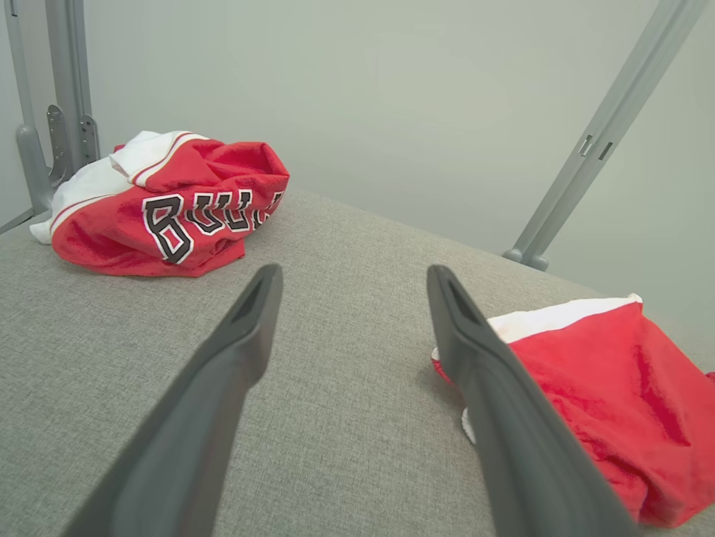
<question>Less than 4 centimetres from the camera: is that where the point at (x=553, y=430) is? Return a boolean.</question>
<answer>False</answer>
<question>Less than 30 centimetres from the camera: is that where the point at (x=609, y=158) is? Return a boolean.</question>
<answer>False</answer>
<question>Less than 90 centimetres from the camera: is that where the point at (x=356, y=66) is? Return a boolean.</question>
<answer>True</answer>
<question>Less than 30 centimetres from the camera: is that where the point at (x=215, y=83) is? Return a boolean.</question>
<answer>False</answer>
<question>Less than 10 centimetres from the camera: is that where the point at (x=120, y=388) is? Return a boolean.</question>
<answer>False</answer>
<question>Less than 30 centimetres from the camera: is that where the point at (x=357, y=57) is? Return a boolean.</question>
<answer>False</answer>
